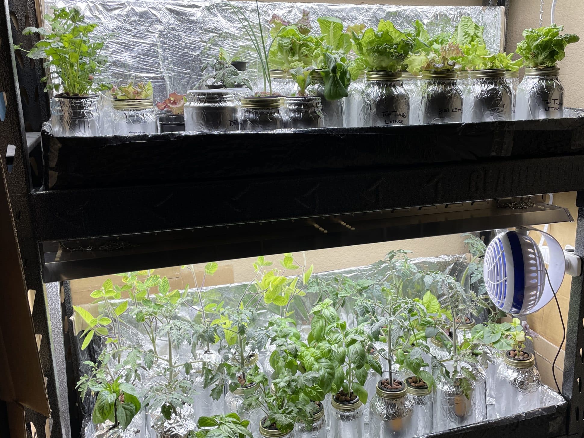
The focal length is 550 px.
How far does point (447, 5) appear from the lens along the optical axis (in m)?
1.53

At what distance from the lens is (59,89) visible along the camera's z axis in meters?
1.20

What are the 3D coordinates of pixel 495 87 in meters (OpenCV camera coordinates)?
(0.42, -0.27, 1.10)

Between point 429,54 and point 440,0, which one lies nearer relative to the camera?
point 429,54

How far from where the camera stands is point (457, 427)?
1186 mm

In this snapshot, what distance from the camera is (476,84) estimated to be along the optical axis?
44.0 inches

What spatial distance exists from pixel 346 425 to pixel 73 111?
2.74 ft

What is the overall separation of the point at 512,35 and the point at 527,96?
527 mm

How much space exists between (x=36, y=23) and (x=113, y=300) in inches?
25.0

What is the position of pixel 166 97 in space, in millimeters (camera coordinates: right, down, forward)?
(-289, -282, 1305)

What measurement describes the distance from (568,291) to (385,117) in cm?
76

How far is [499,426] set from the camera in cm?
120

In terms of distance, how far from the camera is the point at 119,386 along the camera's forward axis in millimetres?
1055

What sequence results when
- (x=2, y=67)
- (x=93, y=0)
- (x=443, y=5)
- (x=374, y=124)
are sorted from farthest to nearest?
1. (x=443, y=5)
2. (x=93, y=0)
3. (x=374, y=124)
4. (x=2, y=67)

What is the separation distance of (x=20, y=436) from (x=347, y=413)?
0.70 meters

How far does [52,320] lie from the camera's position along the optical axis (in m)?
1.18

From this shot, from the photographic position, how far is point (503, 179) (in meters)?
1.07

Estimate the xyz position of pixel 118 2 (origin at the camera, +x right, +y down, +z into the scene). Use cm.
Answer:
(-39, -49, 127)

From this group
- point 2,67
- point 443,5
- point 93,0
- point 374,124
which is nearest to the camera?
point 2,67

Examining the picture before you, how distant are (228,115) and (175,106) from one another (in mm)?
203

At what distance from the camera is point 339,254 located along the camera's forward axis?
5.05 ft

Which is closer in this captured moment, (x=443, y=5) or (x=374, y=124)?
(x=374, y=124)

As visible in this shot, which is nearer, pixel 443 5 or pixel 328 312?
pixel 328 312
